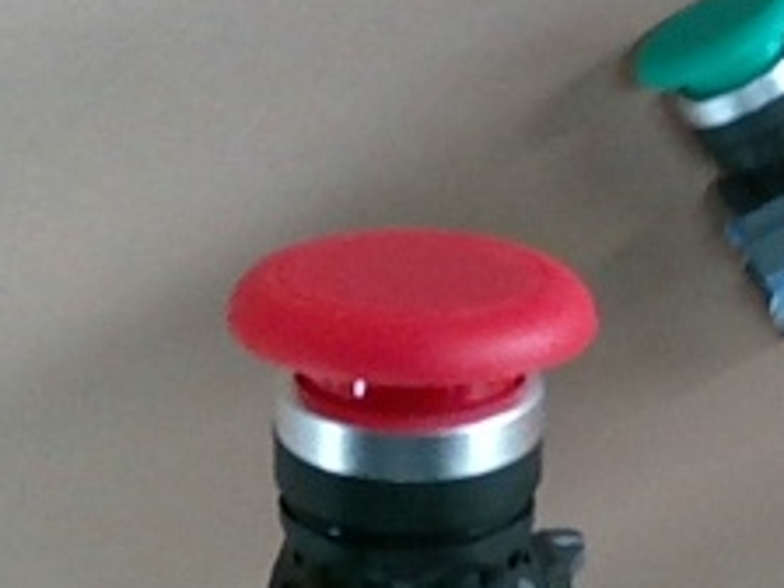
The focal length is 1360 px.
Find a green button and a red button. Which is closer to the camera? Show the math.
Green button: pixel (722, 40), depth ≈ 27.6 cm
Red button: pixel (404, 327), depth ≈ 13.8 cm
Depths: 13.8 < 27.6
Closer to the camera: red button
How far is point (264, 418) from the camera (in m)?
0.328
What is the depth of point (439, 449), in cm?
13.9
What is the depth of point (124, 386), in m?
0.325
